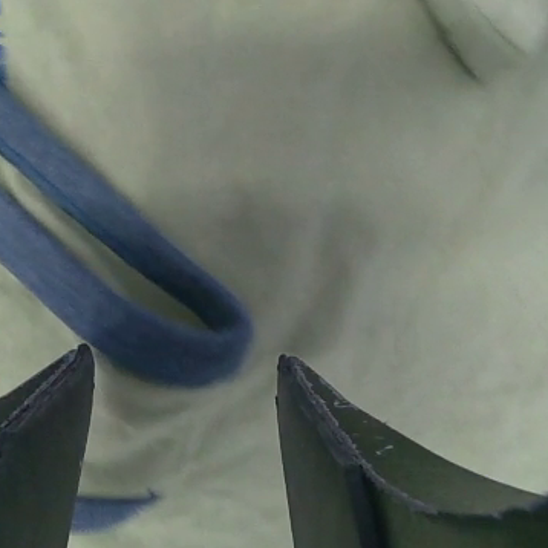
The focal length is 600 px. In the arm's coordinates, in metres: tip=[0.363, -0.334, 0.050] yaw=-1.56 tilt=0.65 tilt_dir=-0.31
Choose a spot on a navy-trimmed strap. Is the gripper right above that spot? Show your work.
Navy-trimmed strap: pixel (170, 352)
Going straight down, the gripper lands at: (171, 342)
Offset right in the picture ≈ 0.000 m
Offset up in the picture ≈ -0.003 m
Picture right, in the arm's axes = (cos(yaw), sin(yaw)) = (cos(-1.56), sin(-1.56)) = (0.011, -1.000)
Picture up, in the arm's axes = (-sin(yaw), cos(yaw)) = (1.000, 0.011)
Move = offset right × picture right + offset up × picture up = 0.000 × (0.011, -1.000) + (-0.003) × (1.000, 0.011) = (-0.003, 0.000) m
Target = tip + move = (0.363, -0.334) + (-0.003, 0.000) = (0.360, -0.334) m
Distance to move = √((-0.003)² + 0.000²) = 0.003 m
Lined up (within 0.02 m)? 0.003 < 0.02, so yes
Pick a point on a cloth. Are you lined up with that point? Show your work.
Cloth: pixel (476, 248)
Going straight down, the gripper lands at: (171, 342)
Offset right in the picture ≈ 0.103 m
Offset up in the picture ≈ 0.021 m
Picture right, in the arm's axes = (cos(yaw), sin(yaw)) = (cos(-1.56), sin(-1.56)) = (0.011, -1.000)
Picture up, in the arm's axes = (-sin(yaw), cos(yaw)) = (1.000, 0.011)
Move = offset right × picture right + offset up × picture up = 0.103 × (0.011, -1.000) + 0.021 × (1.000, 0.011) = (0.022, -0.103) m
Target = tip + move = (0.363, -0.334) + (0.022, -0.103) = (0.385, -0.437) m
Distance to move = √(0.022² + (-0.103)²) = 0.105 m
Lined up (within 0.02 m)? 0.105 ≥ 0.02, so no
